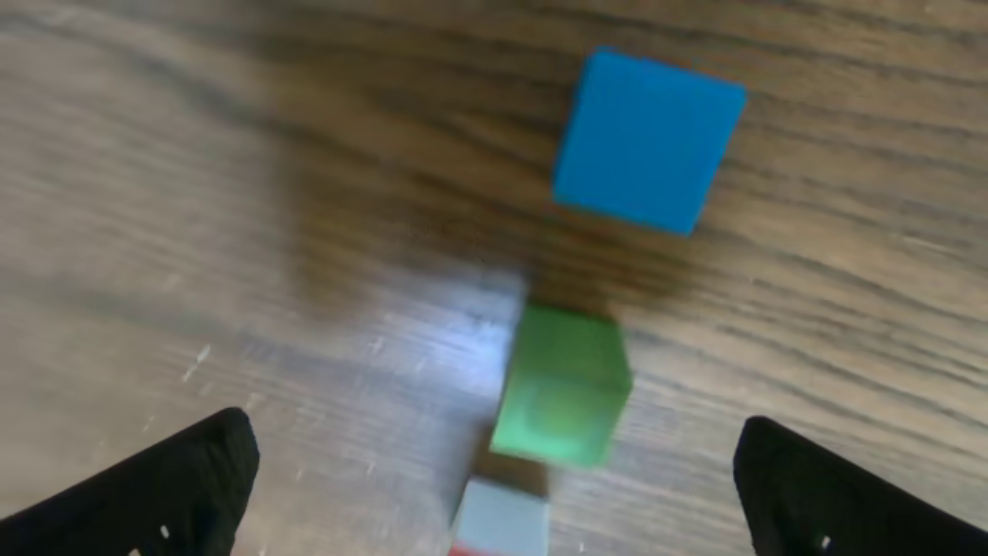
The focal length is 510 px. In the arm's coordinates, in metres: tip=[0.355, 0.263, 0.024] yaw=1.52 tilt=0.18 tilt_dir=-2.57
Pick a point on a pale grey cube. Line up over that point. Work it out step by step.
Pale grey cube: pixel (502, 518)
Going straight down, the gripper lands at: (499, 405)
Error right in the picture ≈ 0.001 m
Error up in the picture ≈ -0.050 m
Picture right, in the arm's axes = (cos(yaw), sin(yaw)) = (cos(1.52), sin(1.52)) = (0.051, 0.999)
Picture up, in the arm's axes = (-sin(yaw), cos(yaw)) = (-0.999, 0.051)
Move = error right * picture right + error up * picture up = 0.001 * (0.051, 0.999) + (-0.050) * (-0.999, 0.051) = (0.050, -0.002) m
Goal = tip + move = (0.355, 0.263) + (0.050, -0.002) = (0.405, 0.261) m
Length of the move = sqrt(0.050^2 + (-0.002)^2) = 0.050 m
Lined up to begin with (within 0.02 m)? 0.050 >= 0.02, so no
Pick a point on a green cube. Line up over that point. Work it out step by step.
Green cube: pixel (564, 386)
Going straight down, the gripper lands at: (499, 405)
Error right in the picture ≈ 0.014 m
Error up in the picture ≈ 0.006 m
Picture right, in the arm's axes = (cos(yaw), sin(yaw)) = (cos(1.52), sin(1.52)) = (0.051, 0.999)
Picture up, in the arm's axes = (-sin(yaw), cos(yaw)) = (-0.999, 0.051)
Move = error right * picture right + error up * picture up = 0.014 * (0.051, 0.999) + 0.006 * (-0.999, 0.051) = (-0.005, 0.014) m
Goal = tip + move = (0.355, 0.263) + (-0.005, 0.014) = (0.350, 0.277) m
Length of the move = sqrt((-0.005)^2 + 0.014^2) = 0.015 m
Lined up to begin with (within 0.02 m)? 0.015 < 0.02, so yes
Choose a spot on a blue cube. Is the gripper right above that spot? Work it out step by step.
Blue cube: pixel (649, 139)
Going straight down, the gripper lands at: (499, 405)
Error right in the picture ≈ 0.024 m
Error up in the picture ≈ 0.056 m
Picture right, in the arm's axes = (cos(yaw), sin(yaw)) = (cos(1.52), sin(1.52)) = (0.051, 0.999)
Picture up, in the arm's axes = (-sin(yaw), cos(yaw)) = (-0.999, 0.051)
Move = error right * picture right + error up * picture up = 0.024 * (0.051, 0.999) + 0.056 * (-0.999, 0.051) = (-0.055, 0.027) m
Goal = tip + move = (0.355, 0.263) + (-0.055, 0.027) = (0.300, 0.290) m
Length of the move = sqrt((-0.055)^2 + 0.027^2) = 0.061 m
Lined up (within 0.02 m)? 0.061 >= 0.02, so no
